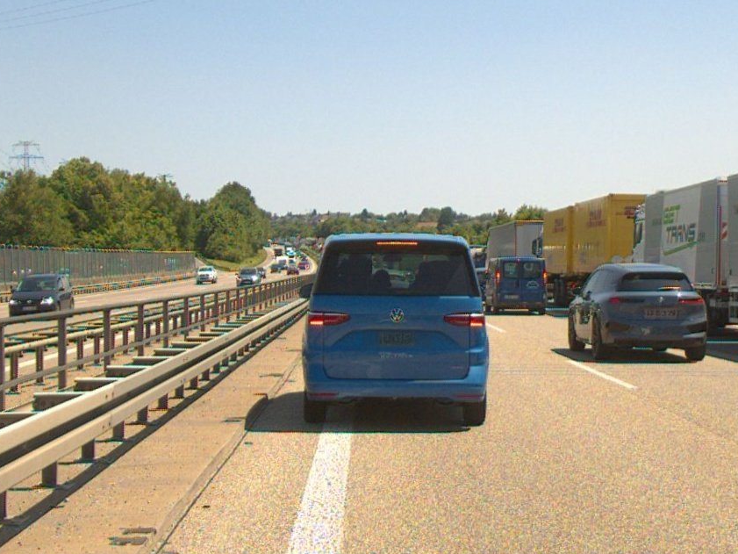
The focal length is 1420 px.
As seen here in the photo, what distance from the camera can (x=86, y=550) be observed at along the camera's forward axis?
293 inches

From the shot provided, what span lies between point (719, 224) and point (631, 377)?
13292 millimetres

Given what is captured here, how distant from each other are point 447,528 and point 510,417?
6.83m

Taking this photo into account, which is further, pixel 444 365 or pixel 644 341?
pixel 644 341

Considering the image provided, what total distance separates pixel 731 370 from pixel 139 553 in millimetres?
16651

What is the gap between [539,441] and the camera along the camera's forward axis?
43.0ft

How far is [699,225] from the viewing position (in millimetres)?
34977

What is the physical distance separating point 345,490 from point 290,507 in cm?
70

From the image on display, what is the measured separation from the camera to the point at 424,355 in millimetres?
13766

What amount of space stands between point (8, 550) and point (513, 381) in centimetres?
1324

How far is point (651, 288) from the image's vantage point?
24558mm

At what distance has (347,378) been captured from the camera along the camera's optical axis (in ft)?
45.1

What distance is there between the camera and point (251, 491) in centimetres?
1015

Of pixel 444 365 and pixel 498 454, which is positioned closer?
pixel 498 454

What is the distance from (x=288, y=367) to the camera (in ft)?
70.9

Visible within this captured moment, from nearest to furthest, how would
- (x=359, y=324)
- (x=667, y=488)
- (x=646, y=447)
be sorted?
1. (x=667, y=488)
2. (x=646, y=447)
3. (x=359, y=324)

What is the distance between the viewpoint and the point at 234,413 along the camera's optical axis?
14636mm

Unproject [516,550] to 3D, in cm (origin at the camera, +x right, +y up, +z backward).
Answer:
(82, -145, -788)

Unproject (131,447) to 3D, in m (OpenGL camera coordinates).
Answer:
(-1.97, -1.35, -11.83)

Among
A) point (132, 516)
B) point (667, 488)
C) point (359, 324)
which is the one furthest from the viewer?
point (359, 324)

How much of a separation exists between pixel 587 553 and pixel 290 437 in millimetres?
5784

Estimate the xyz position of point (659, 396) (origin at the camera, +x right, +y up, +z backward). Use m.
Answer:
(3.68, -1.45, -17.88)
